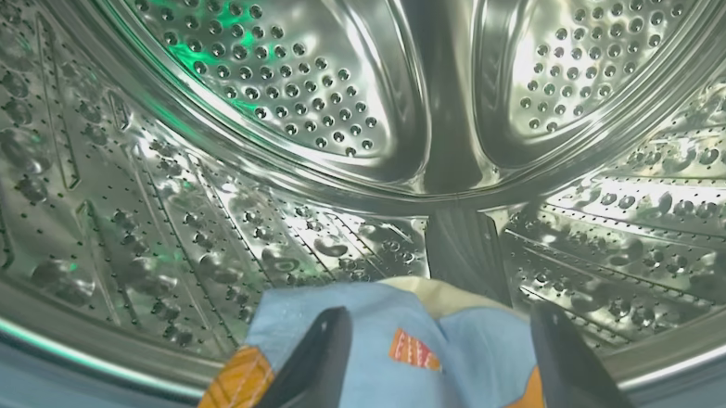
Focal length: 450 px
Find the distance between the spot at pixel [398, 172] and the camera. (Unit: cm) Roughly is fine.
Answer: 40 centimetres
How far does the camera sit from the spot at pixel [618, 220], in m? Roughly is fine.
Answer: 0.29 metres
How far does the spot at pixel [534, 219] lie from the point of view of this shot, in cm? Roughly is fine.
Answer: 34 centimetres
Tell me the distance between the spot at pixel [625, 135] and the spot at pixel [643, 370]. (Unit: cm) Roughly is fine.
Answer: 23 centimetres
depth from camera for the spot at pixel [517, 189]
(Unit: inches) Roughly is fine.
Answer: 14 inches
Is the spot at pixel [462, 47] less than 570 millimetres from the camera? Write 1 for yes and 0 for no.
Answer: 1
